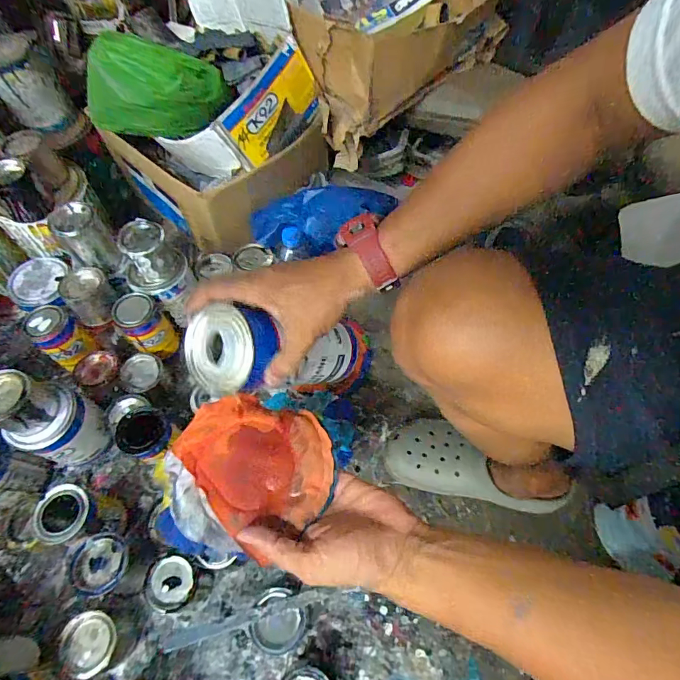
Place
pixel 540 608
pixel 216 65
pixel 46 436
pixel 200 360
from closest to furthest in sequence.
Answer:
pixel 540 608
pixel 200 360
pixel 46 436
pixel 216 65

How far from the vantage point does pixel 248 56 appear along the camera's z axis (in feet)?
2.56

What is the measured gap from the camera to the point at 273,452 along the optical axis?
0.39 meters

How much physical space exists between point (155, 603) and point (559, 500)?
583mm

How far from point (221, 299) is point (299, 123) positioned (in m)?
0.54

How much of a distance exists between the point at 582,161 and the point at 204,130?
0.61 metres

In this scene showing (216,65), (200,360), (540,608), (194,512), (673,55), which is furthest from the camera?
(216,65)

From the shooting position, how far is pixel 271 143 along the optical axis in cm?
78.2

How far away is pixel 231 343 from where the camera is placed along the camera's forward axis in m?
0.39

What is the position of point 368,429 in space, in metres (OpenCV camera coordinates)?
(0.049, 0.154, 0.749)

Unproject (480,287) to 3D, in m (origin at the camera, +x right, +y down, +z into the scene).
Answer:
(0.103, -0.039, 0.317)

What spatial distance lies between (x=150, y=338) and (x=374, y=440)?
0.42 metres

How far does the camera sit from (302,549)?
32.3 centimetres

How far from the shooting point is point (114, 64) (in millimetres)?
663

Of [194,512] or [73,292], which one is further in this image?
[73,292]

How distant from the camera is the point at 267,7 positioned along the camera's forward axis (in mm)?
768

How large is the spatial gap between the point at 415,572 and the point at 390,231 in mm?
275

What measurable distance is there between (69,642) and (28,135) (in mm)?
752

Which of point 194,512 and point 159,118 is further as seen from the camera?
point 159,118

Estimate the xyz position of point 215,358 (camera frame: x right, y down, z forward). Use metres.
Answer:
(-0.115, 0.017, 0.399)

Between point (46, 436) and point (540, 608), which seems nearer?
point (540, 608)

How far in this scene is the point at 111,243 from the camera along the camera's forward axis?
0.73 m

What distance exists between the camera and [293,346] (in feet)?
1.31
